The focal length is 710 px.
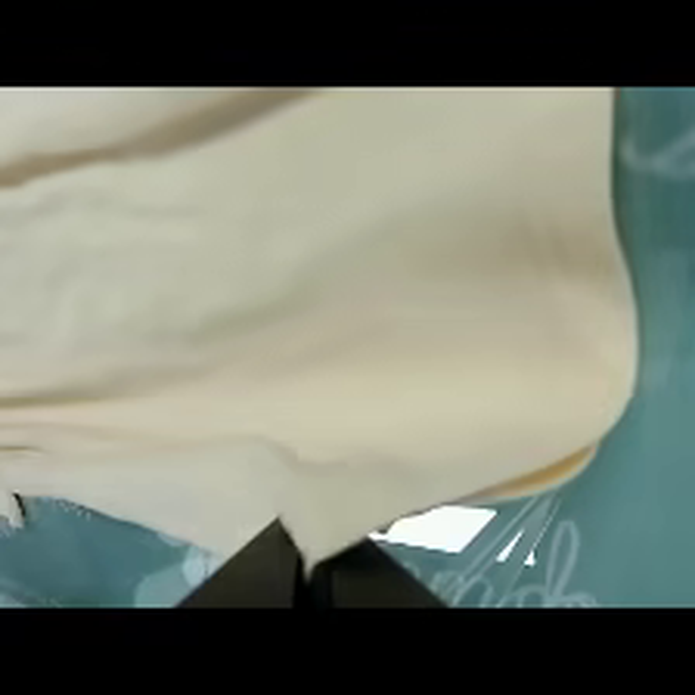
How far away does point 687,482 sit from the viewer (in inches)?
7.49

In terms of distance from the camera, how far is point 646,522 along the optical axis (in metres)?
0.20

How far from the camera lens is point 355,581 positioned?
0.470 feet

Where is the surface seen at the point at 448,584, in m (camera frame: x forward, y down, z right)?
(0.259, 0.072, 0.053)

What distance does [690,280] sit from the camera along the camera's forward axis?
171 millimetres

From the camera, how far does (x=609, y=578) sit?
8.58 inches

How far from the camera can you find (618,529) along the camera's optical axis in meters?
0.21

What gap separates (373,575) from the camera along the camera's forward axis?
145mm

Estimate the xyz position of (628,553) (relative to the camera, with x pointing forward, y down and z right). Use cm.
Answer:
(21.1, 5.0, 9.6)

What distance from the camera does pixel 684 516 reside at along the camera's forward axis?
19.5cm

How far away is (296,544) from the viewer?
167mm

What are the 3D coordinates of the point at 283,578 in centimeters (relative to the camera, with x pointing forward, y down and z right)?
(14.5, 3.9, -0.4)
